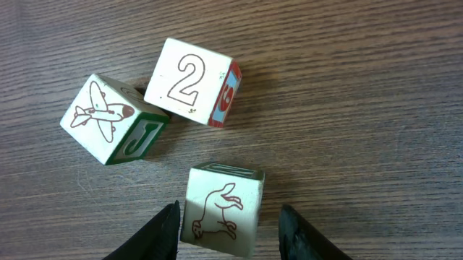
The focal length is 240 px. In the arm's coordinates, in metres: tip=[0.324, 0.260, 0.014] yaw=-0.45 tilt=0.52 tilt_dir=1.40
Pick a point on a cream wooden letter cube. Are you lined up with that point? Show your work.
Cream wooden letter cube: pixel (226, 187)
Spot straight below the gripper: (228, 215)
Gap right in the image ≈ 0.000 m
Gap up in the image ≈ 0.012 m
Image right, in the arm's axes = (cos(yaw), sin(yaw)) = (cos(-0.45), sin(-0.45)) = (0.900, -0.435)
Image up, in the arm's axes = (-sin(yaw), cos(yaw)) = (0.435, 0.900)
Move = gap right * image right + gap up * image up = 0.000 * (0.900, -0.435) + 0.012 * (0.435, 0.900) = (0.005, 0.011) m
Goal = tip + move = (0.324, 0.260) + (0.005, 0.011) = (0.329, 0.271) m
Length of the move = sqrt(0.005^2 + 0.011^2) = 0.012 m
Lined up (within 0.02 m)? 0.012 < 0.02, so yes
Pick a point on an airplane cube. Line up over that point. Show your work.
Airplane cube: pixel (111, 121)
Spot straight below the gripper: (228, 215)
Gap right in the image ≈ -0.050 m
Gap up in the image ≈ 0.038 m
Image right, in the arm's axes = (cos(yaw), sin(yaw)) = (cos(-0.45), sin(-0.45)) = (0.900, -0.435)
Image up, in the arm's axes = (-sin(yaw), cos(yaw)) = (0.435, 0.900)
Move = gap right * image right + gap up * image up = -0.050 * (0.900, -0.435) + 0.038 * (0.435, 0.900) = (-0.028, 0.056) m
Goal = tip + move = (0.324, 0.260) + (-0.028, 0.056) = (0.296, 0.316) m
Length of the move = sqrt((-0.028)^2 + 0.056^2) = 0.063 m
Lined up before moving (within 0.02 m)? 0.063 >= 0.02, so no
